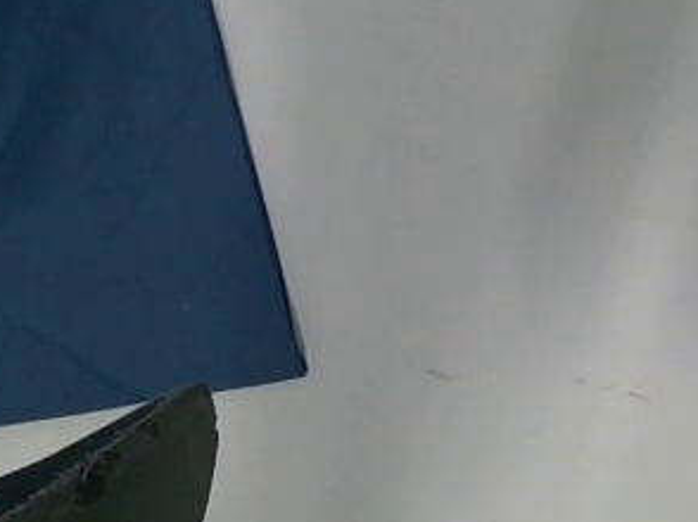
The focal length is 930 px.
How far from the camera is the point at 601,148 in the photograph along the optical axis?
266mm

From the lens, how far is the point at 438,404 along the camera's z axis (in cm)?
30.0

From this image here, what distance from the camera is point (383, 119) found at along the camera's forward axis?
286 millimetres

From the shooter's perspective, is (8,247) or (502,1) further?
(8,247)

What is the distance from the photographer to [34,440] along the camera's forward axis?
0.352 meters

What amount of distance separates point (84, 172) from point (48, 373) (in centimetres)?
7.5

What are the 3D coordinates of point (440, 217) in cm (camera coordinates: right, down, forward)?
(2.9, -1.3, 28.7)

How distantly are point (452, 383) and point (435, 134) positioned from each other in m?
0.079

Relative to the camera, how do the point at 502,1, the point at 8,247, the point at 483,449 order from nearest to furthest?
the point at 502,1, the point at 483,449, the point at 8,247

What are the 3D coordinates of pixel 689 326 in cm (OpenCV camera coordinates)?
(10.3, 2.0, 26.9)

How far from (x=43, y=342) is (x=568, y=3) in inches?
8.31

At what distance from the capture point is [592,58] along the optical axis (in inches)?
10.31

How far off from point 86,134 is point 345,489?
0.475 ft

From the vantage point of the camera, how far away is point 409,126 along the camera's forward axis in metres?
0.284

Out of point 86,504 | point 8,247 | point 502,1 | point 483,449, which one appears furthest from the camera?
point 8,247

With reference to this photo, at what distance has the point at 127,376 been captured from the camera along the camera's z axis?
0.332 meters

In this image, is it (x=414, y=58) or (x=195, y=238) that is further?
(x=195, y=238)

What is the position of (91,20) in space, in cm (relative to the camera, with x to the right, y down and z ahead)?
(-7.9, -7.5, 30.7)

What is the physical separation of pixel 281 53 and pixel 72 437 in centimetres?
15.8

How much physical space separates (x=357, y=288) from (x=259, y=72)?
0.073 metres

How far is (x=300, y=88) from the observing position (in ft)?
0.958

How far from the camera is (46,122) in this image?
320 millimetres

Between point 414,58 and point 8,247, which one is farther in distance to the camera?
point 8,247
